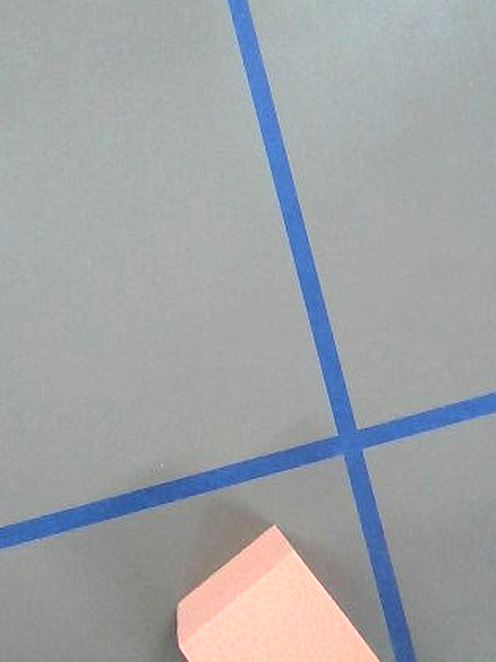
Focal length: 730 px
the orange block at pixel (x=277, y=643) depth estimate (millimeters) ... 304
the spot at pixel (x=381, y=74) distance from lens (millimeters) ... 393
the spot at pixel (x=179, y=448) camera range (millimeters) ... 366
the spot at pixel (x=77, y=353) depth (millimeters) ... 366
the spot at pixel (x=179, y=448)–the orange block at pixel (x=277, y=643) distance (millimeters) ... 106
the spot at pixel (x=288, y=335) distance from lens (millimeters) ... 376
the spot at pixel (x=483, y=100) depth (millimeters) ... 396
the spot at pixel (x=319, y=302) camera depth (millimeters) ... 378
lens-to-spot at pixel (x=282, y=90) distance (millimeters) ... 388
